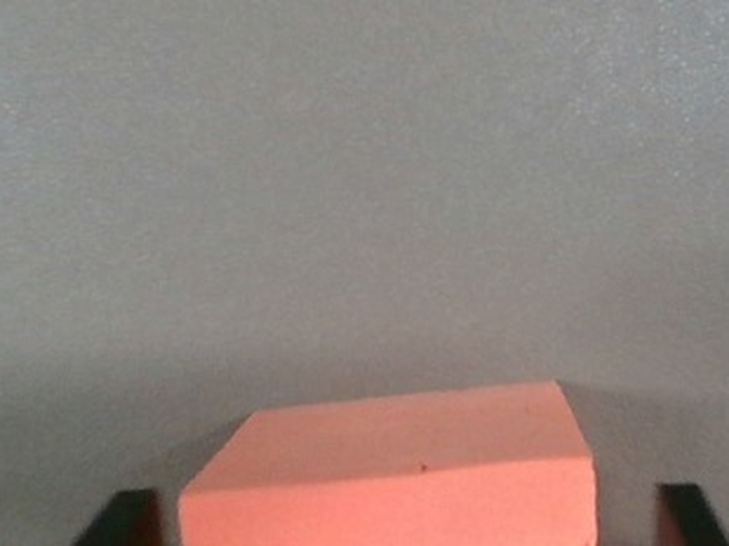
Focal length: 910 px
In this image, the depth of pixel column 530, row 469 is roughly 0.131 metres.
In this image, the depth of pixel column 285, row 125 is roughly 0.191 metres.
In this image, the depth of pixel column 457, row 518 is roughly 0.132 metres.
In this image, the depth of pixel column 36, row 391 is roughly 0.200 metres.
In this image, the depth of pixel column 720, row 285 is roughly 0.184 metres.
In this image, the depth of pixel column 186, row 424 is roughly 0.197 metres.
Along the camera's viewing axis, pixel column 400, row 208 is 0.190 metres out.
